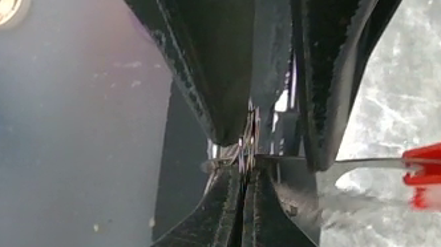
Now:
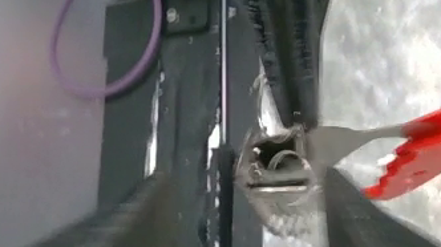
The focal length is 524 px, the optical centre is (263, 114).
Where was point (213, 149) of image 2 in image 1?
[279, 113]
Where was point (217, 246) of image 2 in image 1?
hidden
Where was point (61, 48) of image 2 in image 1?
out of view
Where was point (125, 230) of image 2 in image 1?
on the gripper
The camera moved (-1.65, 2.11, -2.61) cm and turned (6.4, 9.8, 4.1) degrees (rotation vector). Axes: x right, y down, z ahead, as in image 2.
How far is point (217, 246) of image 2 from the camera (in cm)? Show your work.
In image 1: hidden, so can't triangulate
Estimated depth ≈ 45.2 cm
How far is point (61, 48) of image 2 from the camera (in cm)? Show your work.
In image 1: out of view, so can't triangulate
Estimated depth ≈ 55.4 cm
